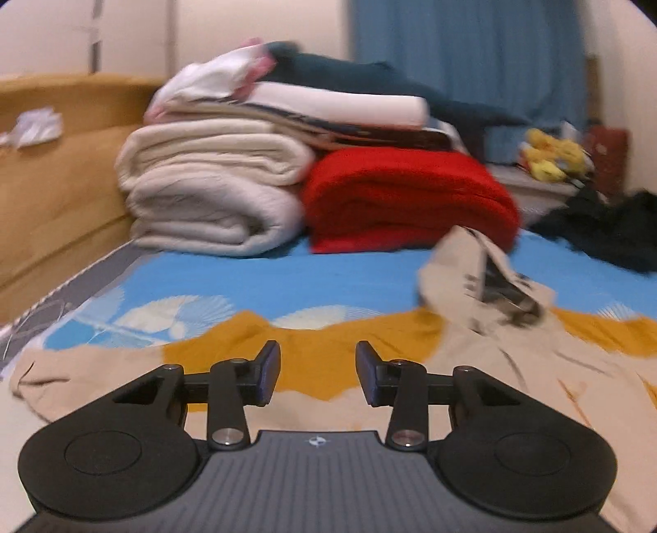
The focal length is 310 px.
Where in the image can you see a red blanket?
(407, 197)

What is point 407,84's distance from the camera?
757mm

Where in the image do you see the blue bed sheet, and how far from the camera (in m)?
[287, 279], 0.630 m

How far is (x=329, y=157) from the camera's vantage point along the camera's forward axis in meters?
0.754

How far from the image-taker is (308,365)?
36.0 cm

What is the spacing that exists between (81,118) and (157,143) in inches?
11.17

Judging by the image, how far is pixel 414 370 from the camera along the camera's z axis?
95 millimetres

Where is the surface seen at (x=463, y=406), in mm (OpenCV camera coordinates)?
(39, 36, 71)

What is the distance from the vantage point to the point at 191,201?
0.797 m

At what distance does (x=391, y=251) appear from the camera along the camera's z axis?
0.743 m

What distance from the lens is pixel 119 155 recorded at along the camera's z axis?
31.54 inches

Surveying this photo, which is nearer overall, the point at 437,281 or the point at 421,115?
the point at 437,281

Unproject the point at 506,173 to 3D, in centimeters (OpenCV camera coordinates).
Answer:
(83.0, -44.4, 113.1)

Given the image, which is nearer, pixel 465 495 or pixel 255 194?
pixel 465 495

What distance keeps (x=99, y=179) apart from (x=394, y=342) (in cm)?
93.8

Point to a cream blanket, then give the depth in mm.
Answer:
[205, 193], 756 mm

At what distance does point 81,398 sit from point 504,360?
58.4 centimetres

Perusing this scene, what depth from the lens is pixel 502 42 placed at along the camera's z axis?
1.271 meters

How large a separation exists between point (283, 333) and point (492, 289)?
0.369 meters

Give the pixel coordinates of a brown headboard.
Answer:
[53, 164]
